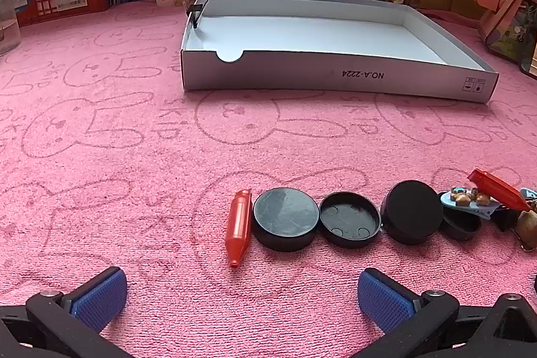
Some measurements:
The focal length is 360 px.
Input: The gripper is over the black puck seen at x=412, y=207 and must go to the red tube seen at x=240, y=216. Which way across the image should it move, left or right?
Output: Left
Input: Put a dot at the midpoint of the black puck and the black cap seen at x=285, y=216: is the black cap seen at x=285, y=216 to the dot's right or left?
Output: Left
